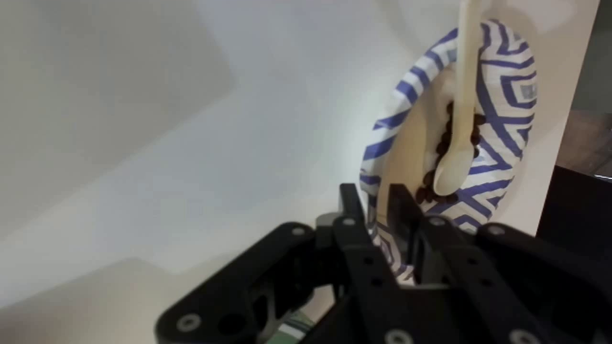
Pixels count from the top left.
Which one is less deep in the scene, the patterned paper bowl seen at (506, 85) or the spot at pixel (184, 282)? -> The spot at pixel (184, 282)
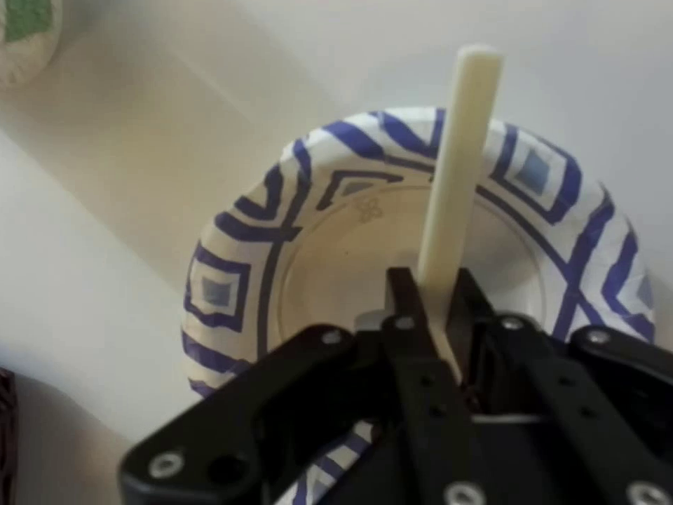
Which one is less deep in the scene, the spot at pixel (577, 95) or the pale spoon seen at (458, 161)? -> The pale spoon seen at (458, 161)
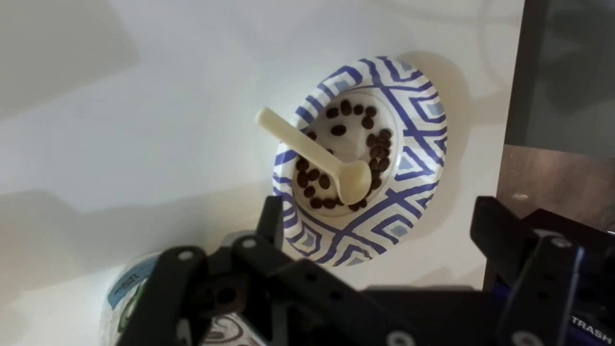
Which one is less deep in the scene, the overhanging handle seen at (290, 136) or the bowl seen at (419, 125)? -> The overhanging handle
